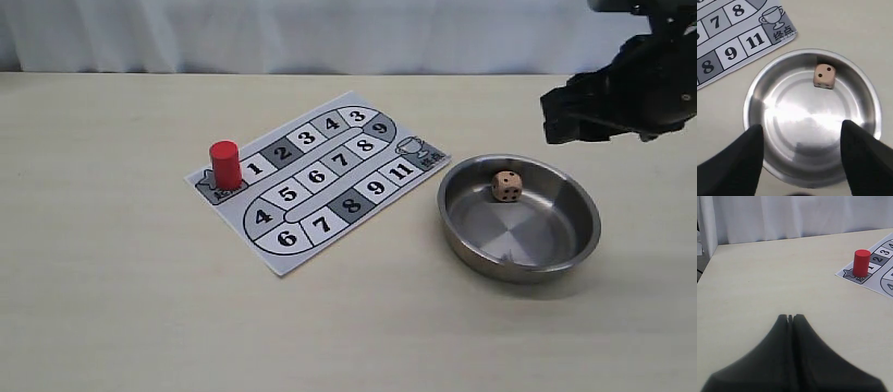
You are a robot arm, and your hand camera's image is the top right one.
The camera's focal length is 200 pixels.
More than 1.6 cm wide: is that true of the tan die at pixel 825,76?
Yes

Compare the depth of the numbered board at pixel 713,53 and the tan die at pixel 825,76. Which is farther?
numbered board

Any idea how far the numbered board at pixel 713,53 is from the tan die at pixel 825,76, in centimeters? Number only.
19.9

